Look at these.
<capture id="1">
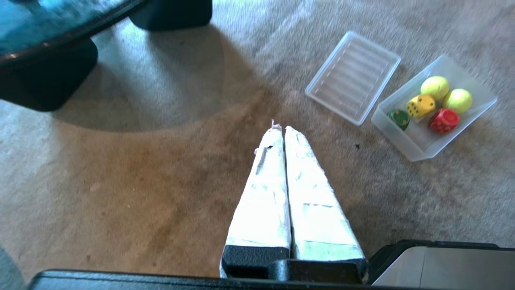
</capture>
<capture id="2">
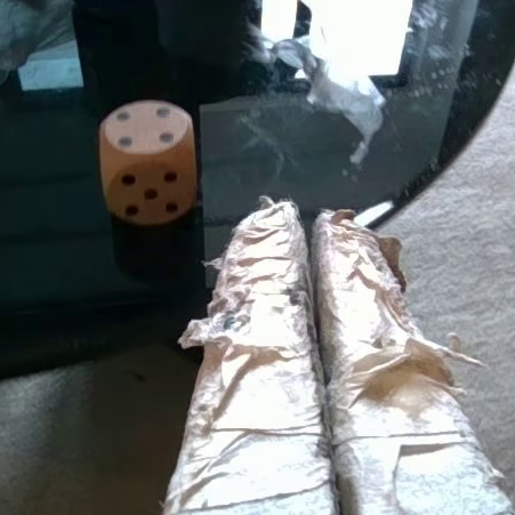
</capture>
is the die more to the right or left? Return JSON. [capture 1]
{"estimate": "right"}
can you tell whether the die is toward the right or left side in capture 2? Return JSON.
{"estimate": "left"}
